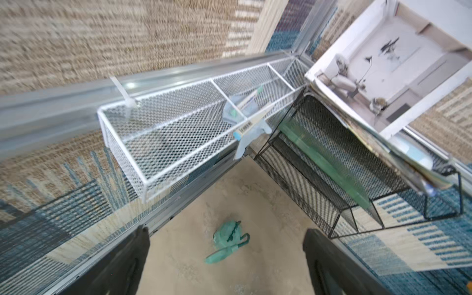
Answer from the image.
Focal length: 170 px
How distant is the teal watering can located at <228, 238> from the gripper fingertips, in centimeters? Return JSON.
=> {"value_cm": 34.9}
